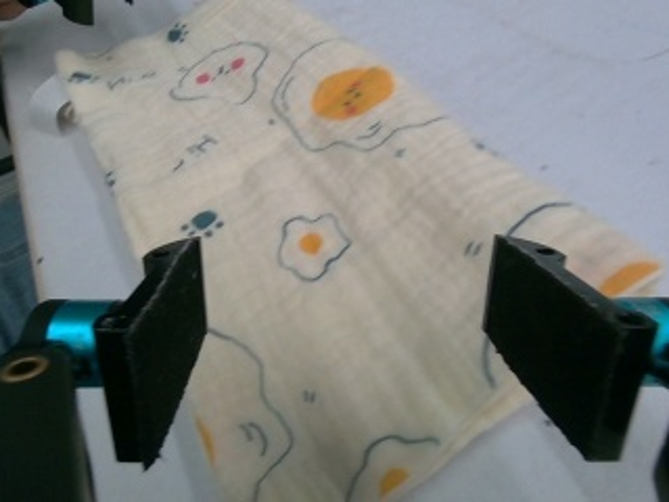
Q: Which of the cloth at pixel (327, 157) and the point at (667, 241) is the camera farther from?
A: The cloth at pixel (327, 157), I'd say.
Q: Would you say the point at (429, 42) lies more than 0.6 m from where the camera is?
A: No.
